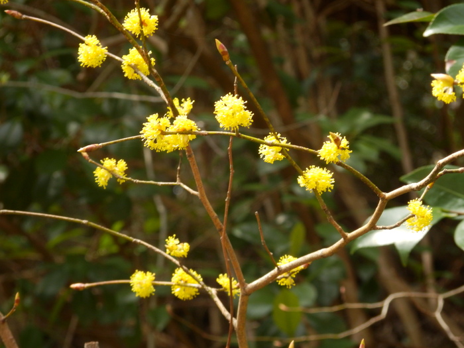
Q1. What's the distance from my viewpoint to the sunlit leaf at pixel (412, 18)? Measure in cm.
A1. About 61.0 cm.

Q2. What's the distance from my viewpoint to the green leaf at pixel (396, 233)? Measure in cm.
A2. About 58.9 cm.

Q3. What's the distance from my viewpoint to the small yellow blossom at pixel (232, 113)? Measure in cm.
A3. About 42.9 cm.

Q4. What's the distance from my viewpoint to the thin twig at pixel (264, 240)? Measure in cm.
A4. About 45.3 cm.

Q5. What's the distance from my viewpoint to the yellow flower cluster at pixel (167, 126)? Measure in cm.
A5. About 44.3 cm.

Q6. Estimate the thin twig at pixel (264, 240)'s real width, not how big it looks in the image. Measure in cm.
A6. I'd say 0.2 cm.

